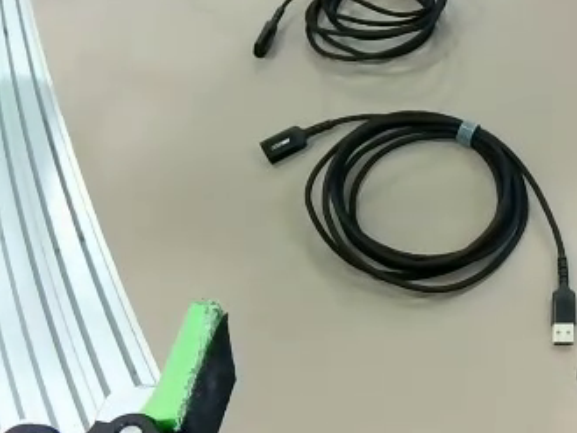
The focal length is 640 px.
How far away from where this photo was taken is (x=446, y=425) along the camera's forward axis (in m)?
0.337

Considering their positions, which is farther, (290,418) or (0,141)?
(0,141)

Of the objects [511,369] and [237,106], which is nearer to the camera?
[511,369]

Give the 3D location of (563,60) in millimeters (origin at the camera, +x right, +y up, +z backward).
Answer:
(224, 127, -479)

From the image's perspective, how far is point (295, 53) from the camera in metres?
0.534

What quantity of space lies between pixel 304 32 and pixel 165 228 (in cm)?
22.2

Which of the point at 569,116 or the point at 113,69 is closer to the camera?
the point at 569,116

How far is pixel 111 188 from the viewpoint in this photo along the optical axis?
0.481 metres

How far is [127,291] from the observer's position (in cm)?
42.5

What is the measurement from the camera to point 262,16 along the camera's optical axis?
574 millimetres

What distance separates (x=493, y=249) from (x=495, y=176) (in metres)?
0.061

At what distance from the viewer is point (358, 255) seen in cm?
40.8

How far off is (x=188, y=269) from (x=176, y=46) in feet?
0.783

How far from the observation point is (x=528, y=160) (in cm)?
42.8

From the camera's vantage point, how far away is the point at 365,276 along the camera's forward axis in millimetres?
400

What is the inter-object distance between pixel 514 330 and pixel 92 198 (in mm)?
318

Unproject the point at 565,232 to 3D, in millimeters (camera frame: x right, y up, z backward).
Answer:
(180, -13, -391)

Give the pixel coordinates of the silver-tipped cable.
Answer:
[420,198]
